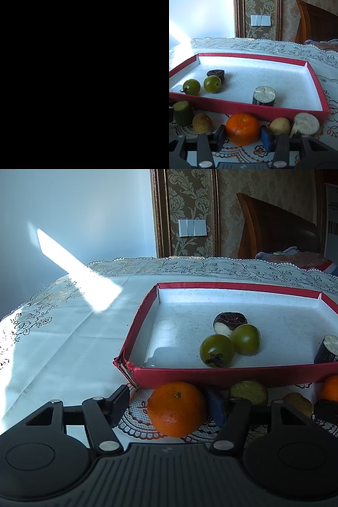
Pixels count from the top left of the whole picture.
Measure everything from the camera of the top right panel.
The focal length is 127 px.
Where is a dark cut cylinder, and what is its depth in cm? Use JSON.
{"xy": [264, 95], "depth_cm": 18.1}
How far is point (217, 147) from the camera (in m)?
0.09
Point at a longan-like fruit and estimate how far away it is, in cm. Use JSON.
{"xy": [202, 122], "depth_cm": 15.7}
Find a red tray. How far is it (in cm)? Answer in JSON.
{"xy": [229, 106], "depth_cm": 17.8}
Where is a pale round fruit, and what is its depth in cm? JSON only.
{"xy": [280, 126], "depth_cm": 14.9}
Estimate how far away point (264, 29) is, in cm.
90.5
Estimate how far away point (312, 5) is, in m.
0.91
